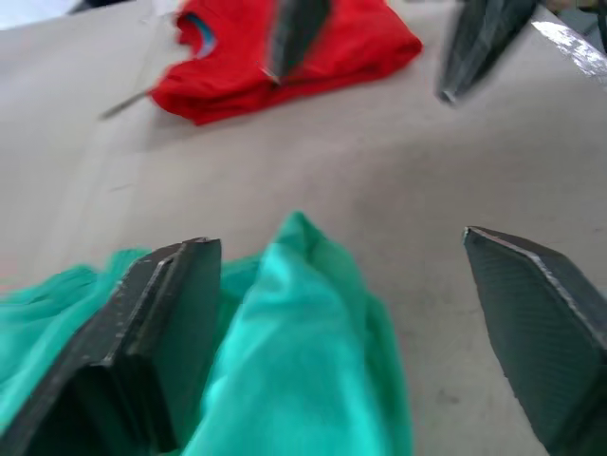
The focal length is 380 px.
**Question:** In this picture, how far from the camera is the spot at x=433, y=123? (Unit: inches)
**Answer:** 9.9 inches or so.

**Question:** Measure the straight-line distance from the spot at x=165, y=325 to the spot at x=85, y=240. (Unit: inches)
**Answer:** I get 8.7 inches.

**Question:** Distance from camera: which is greater, the spot at x=156, y=41 or the spot at x=519, y=146?
**Answer:** My answer is the spot at x=156, y=41.

**Question:** What's the depth of the spot at x=160, y=424 in this frame? (Unit: inches)
**Answer:** I'd say 2.4 inches.

